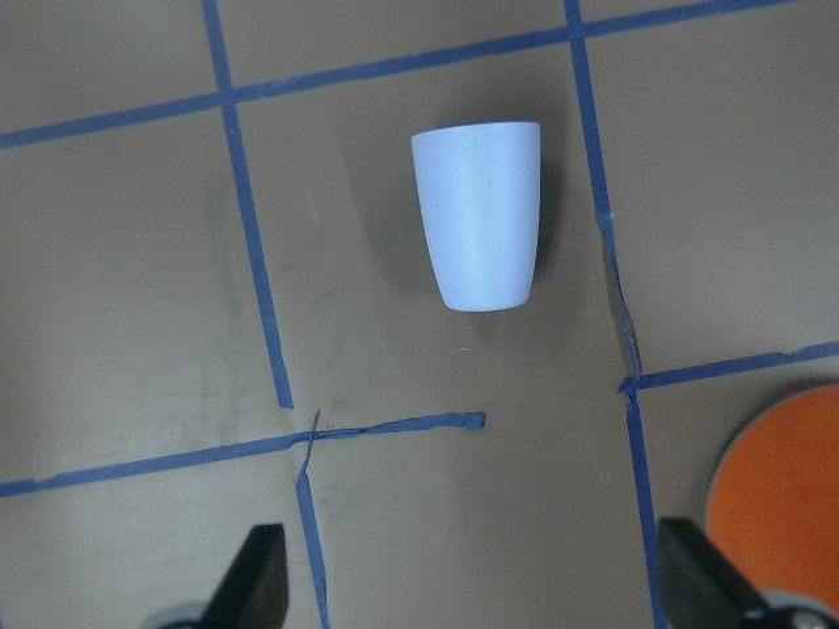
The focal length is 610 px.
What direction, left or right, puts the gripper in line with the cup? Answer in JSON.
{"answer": "right"}
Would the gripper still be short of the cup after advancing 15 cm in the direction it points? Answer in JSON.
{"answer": true}
